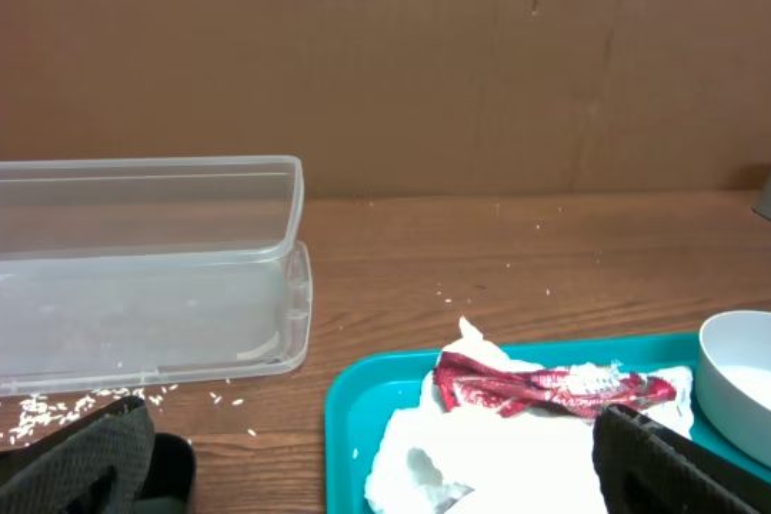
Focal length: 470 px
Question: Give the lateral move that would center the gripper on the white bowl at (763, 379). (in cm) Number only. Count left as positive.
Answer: -27.5

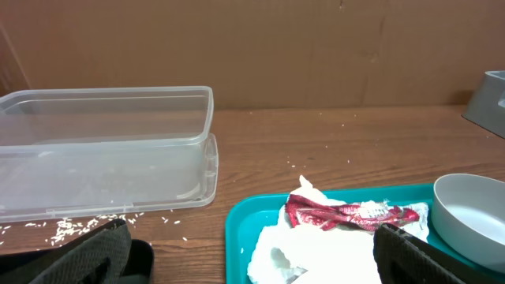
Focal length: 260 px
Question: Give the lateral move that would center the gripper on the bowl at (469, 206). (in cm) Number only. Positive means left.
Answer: -27.8

